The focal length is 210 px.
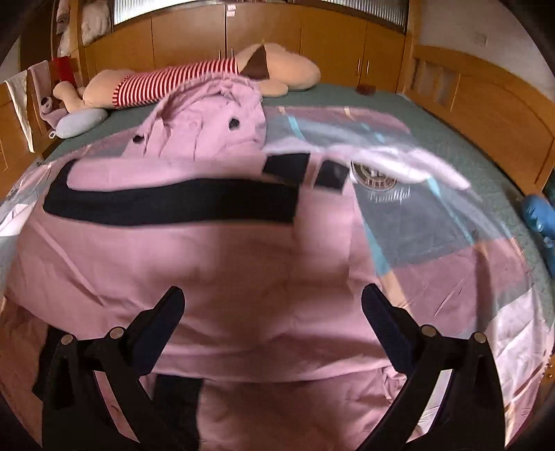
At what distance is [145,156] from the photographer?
0.926 feet

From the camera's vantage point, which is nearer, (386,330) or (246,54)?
(386,330)

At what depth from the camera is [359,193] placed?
284 mm

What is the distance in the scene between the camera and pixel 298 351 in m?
0.124

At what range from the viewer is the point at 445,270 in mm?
197

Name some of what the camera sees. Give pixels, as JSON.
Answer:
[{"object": "black band", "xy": [173, 205]}]

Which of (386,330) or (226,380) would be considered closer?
(386,330)

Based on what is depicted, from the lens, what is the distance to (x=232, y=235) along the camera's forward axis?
0.514 ft

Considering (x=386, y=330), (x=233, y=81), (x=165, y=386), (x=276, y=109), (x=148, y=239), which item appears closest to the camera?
(x=386, y=330)

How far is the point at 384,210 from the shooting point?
0.862 ft

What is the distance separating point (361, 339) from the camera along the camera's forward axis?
12.7 cm

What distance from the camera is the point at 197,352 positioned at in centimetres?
12.1

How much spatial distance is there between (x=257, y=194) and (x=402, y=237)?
189mm

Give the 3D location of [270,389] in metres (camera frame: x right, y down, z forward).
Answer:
(-0.003, 0.106, 0.108)

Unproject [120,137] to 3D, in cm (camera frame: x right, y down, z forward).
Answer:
(-43.9, -25.3, 45.3)

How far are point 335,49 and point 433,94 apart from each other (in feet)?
1.949

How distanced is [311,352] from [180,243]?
0.406ft

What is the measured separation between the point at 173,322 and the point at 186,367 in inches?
2.26
